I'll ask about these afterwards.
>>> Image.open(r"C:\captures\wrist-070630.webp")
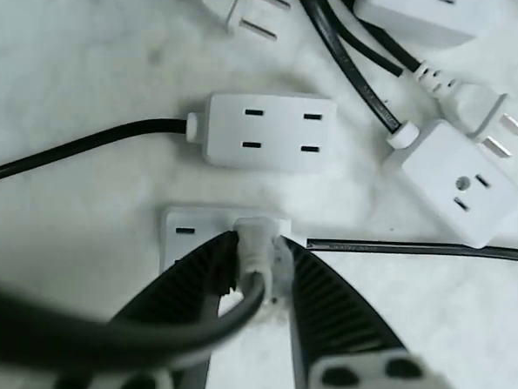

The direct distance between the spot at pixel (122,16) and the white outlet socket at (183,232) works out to 89 millimeters.
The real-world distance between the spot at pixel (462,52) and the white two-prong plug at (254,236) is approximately 120 millimeters.
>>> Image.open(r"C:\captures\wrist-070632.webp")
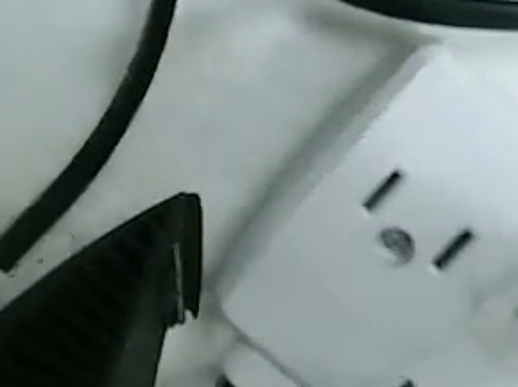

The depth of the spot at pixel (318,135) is 130 millimeters.
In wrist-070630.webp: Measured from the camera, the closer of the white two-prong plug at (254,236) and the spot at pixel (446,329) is the white two-prong plug at (254,236).
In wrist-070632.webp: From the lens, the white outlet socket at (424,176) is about 113 millimeters away.
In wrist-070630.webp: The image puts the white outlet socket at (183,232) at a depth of 161 millimeters.
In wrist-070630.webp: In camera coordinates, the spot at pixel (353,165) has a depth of 166 millimeters.
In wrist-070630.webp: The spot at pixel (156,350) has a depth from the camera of 83 millimeters.
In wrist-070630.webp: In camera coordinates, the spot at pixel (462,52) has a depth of 164 millimeters.
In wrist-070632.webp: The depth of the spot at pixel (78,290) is 110 millimeters.
